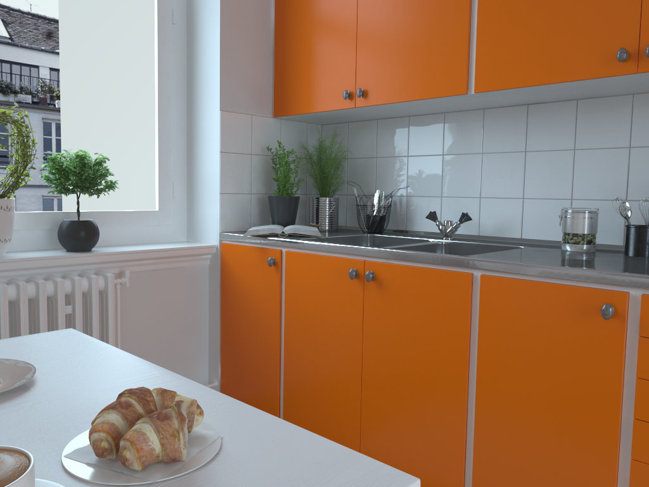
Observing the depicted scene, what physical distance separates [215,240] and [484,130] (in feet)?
4.19

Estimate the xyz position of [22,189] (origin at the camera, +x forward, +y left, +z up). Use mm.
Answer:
(2197, 1115, 185)

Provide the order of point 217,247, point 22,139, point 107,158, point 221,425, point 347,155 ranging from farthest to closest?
point 347,155
point 217,247
point 107,158
point 22,139
point 221,425

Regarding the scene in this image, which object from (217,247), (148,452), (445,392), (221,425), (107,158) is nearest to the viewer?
(148,452)

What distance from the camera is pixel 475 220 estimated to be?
241cm

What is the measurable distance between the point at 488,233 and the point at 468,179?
9.9 inches

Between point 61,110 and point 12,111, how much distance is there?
0.90ft

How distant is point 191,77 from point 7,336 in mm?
1415

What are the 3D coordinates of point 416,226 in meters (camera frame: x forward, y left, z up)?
(2.61, -0.51, 0.05)

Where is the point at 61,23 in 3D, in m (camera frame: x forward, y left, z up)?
(2.26, 0.99, 0.86)

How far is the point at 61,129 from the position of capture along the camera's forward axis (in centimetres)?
229

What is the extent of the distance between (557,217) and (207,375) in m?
1.70

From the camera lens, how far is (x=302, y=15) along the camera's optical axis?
2.57m

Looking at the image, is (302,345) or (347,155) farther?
(347,155)

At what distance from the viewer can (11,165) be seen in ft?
6.76

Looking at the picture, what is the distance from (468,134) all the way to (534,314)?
42.1 inches

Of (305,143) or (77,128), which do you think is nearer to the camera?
(77,128)

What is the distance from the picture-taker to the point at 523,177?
2.25 meters

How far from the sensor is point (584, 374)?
1479 mm

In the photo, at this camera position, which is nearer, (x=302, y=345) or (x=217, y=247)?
(x=302, y=345)

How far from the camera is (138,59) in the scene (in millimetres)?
2506

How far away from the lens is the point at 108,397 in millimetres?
764

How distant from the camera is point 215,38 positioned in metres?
2.53
